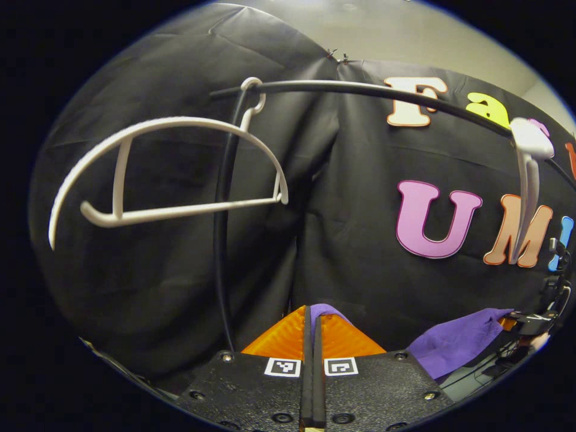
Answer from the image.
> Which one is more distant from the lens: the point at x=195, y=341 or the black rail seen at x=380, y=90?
the point at x=195, y=341
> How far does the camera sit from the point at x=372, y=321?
24.8 inches
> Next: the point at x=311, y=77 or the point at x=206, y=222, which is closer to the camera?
the point at x=206, y=222
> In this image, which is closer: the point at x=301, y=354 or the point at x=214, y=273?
the point at x=301, y=354
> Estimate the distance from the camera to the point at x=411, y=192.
21.1 inches
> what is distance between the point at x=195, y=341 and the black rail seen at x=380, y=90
32.7 inches
